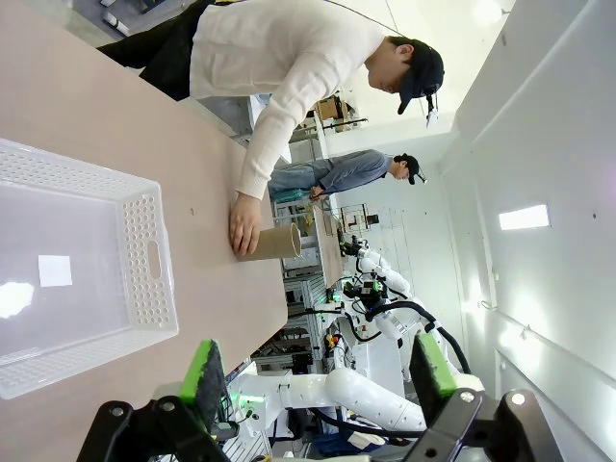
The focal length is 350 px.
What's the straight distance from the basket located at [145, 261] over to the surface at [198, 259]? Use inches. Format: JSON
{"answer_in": 8.8}
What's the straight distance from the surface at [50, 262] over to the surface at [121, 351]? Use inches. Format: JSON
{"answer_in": 5.2}
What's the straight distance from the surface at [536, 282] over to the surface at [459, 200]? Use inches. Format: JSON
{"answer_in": 81.1}
